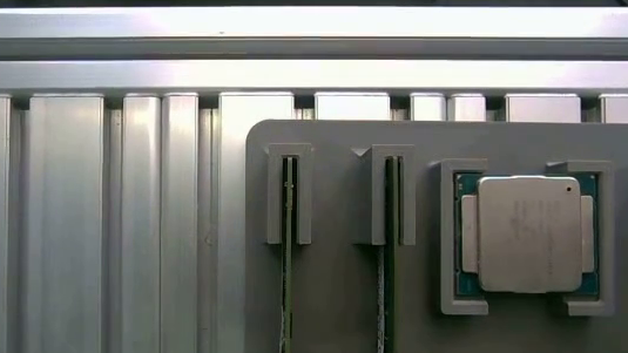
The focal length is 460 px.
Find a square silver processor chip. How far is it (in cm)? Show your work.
Pixel: (528, 214)
Endpoints: (529, 176), (530, 292)
Apparent span = sqrt((530 - 529)^2 + (292 - 176)^2) = 116 px
True span ≈ 4.3 cm
Depth = focal length * true span / apparent span = 460 * 4.3 / 116 = 17.1 cm
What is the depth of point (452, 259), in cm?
17.1
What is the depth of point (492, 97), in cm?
19.4
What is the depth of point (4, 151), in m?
0.192
